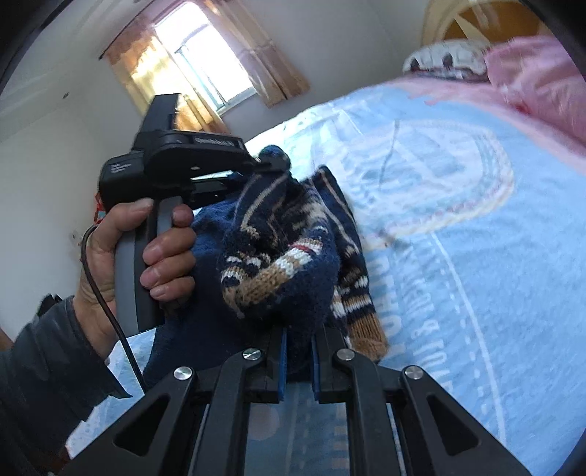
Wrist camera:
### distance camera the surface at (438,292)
Looks like 5.2 inches.

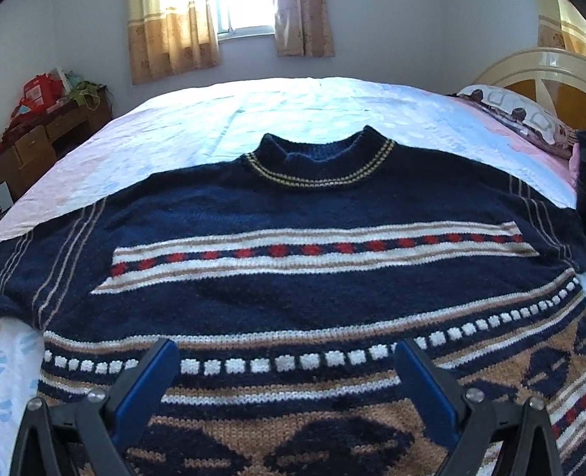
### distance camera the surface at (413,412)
Looks like 3.8 inches.

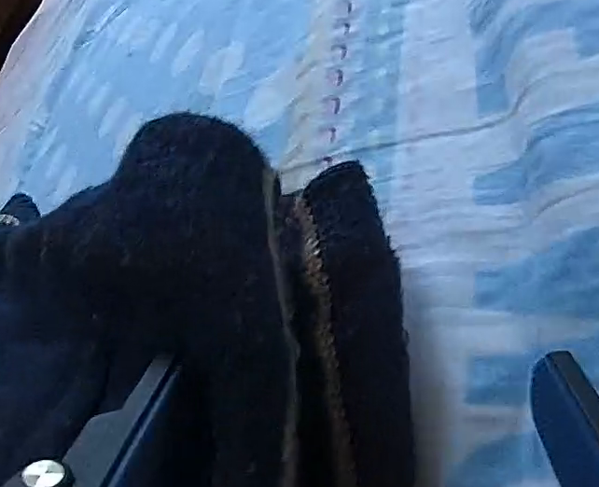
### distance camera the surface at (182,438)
Looks like 4.2 inches.

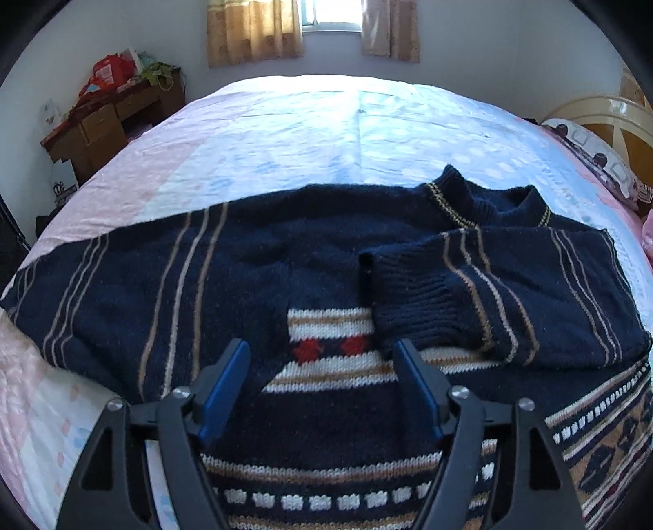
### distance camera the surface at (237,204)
Looks like 8.0 inches.

